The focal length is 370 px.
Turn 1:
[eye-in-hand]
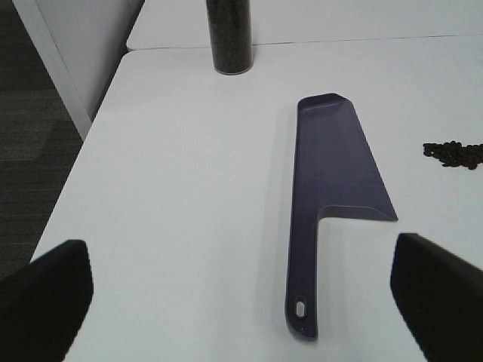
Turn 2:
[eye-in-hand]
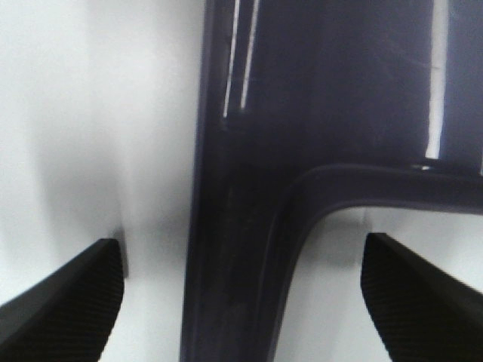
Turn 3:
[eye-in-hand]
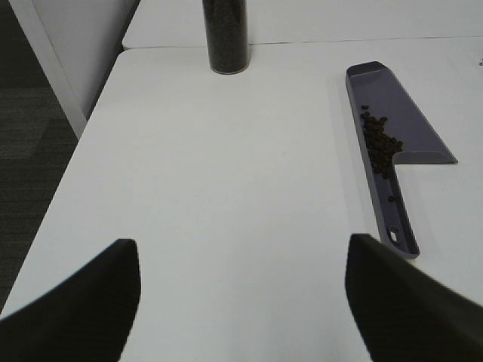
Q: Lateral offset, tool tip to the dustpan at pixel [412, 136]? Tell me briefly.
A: Around 23.3 cm to the right.
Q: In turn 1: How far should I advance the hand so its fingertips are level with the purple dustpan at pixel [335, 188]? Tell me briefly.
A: Around 29.7 cm to go.
